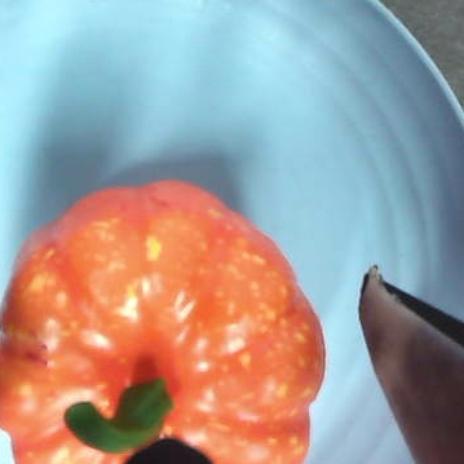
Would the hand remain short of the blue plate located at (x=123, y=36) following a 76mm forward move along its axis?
no
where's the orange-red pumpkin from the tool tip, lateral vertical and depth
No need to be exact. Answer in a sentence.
The move that takes the tool tip to the orange-red pumpkin, in its own frame, is 0mm left, 1mm down and 15mm back.
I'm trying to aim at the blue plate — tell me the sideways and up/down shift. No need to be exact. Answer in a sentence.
Depth aside, aligning with the blue plate needs a move of 10mm left and 49mm up.
